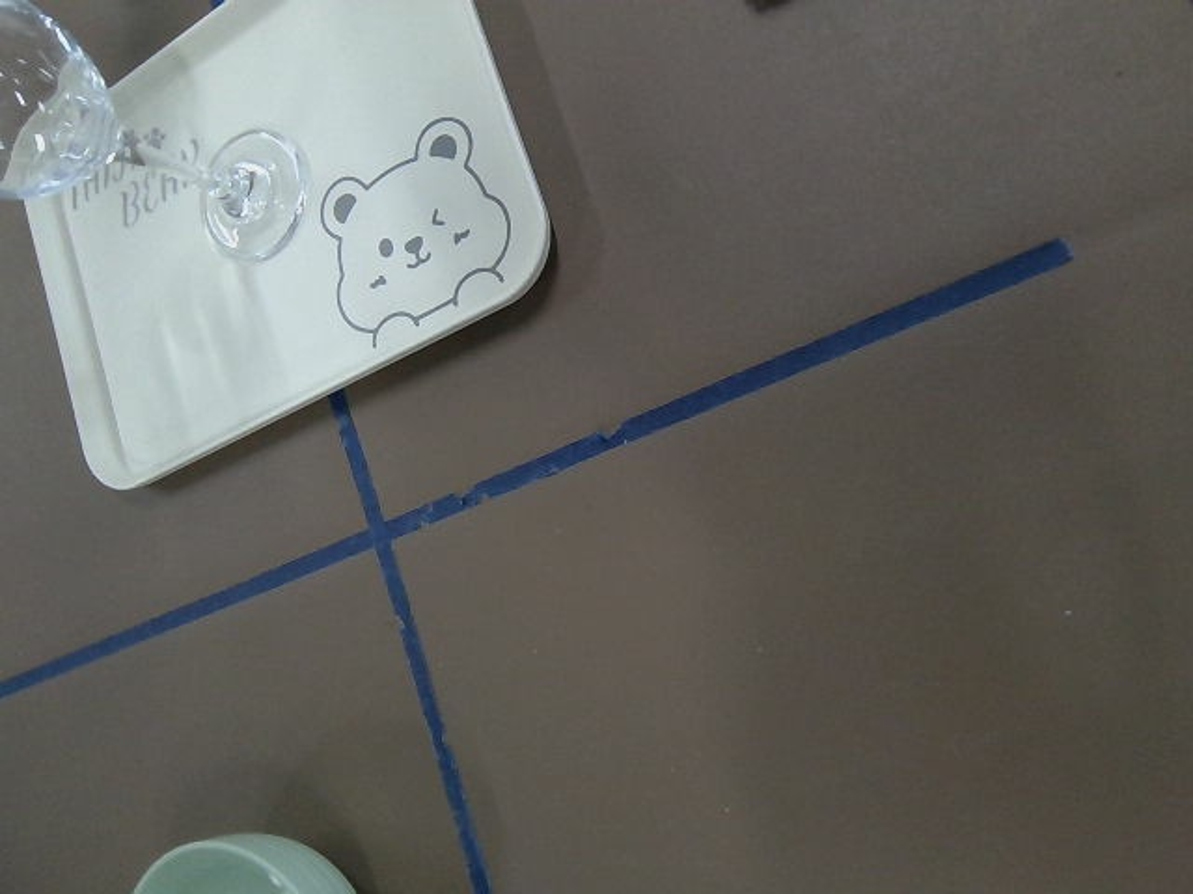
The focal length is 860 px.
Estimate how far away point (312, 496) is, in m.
0.445
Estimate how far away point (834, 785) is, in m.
0.343
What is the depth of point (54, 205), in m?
0.518
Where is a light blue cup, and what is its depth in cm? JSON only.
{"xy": [226, 857], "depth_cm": 39.7}
